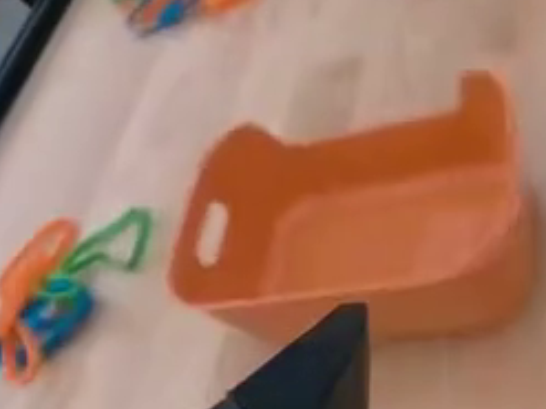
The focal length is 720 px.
How much distance separates the camera from the spot at pixel (277, 16)?
512 mm
Range to the spot at pixel (540, 224)?
300 mm
what's the real distance the spot at pixel (202, 308) to the orange basket at (352, 235)
91 mm
